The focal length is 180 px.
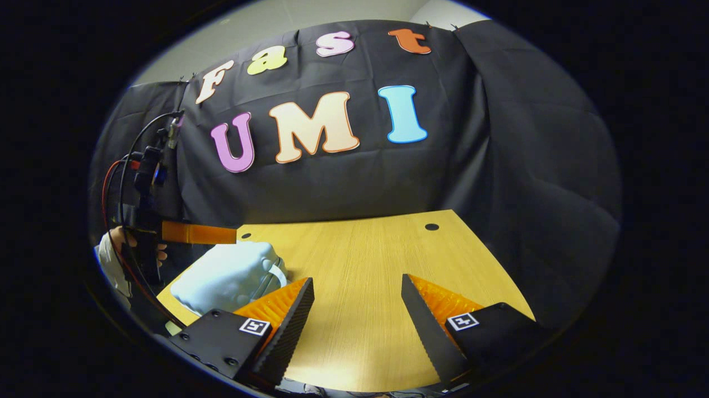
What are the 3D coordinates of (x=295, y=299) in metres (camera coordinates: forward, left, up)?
(0.105, 0.043, -0.082)

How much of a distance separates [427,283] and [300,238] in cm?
66.8

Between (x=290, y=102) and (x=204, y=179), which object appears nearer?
(x=290, y=102)

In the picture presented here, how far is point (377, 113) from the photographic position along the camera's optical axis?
2.259 feet

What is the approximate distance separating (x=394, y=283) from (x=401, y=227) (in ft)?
1.080

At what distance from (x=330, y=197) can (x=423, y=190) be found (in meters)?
0.429

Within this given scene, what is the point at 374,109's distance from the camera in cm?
68.4

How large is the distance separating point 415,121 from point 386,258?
646 mm

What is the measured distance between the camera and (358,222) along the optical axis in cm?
79.8

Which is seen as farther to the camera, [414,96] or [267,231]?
[267,231]

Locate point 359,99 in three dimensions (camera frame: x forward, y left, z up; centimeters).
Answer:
(67.2, -2.0, 49.3)

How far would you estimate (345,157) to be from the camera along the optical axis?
29.44 inches

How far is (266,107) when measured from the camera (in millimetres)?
673

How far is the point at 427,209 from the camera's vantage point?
817 mm

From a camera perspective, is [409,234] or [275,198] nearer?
[409,234]

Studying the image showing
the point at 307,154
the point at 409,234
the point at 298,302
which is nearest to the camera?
the point at 298,302

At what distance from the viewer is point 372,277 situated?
458 millimetres

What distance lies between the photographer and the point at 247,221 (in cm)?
85.4

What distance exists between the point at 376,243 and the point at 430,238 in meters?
0.201

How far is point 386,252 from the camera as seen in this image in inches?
22.05

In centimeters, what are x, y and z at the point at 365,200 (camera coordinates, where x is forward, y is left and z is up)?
(80.9, -5.0, -1.0)

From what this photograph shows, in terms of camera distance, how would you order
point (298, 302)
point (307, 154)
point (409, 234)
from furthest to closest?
point (307, 154) → point (409, 234) → point (298, 302)

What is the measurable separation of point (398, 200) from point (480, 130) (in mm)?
595
